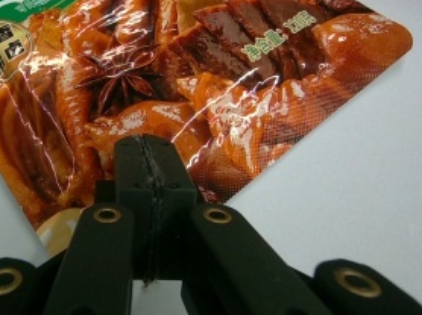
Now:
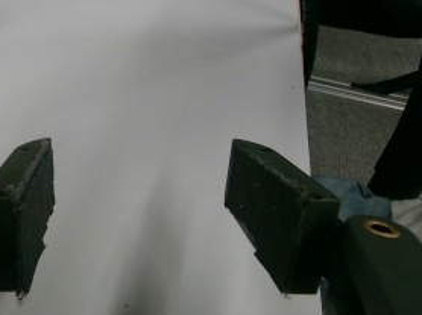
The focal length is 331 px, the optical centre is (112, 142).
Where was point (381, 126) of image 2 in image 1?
out of view
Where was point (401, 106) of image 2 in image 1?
out of view
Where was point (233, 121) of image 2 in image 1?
out of view
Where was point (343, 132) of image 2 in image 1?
out of view
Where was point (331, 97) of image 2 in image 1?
out of view
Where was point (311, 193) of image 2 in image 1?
on the gripper
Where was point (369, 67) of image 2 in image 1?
out of view
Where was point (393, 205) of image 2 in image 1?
out of view
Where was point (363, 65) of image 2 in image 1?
out of view
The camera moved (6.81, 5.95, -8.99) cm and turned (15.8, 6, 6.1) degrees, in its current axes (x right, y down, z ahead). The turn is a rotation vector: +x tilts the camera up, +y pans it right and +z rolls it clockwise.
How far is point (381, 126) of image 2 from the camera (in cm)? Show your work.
Match in image 1: out of view, so can't triangulate
Estimated depth ~ 112.3 cm
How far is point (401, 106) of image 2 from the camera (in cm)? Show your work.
Match in image 1: out of view, so can't triangulate
Estimated depth ~ 118.8 cm
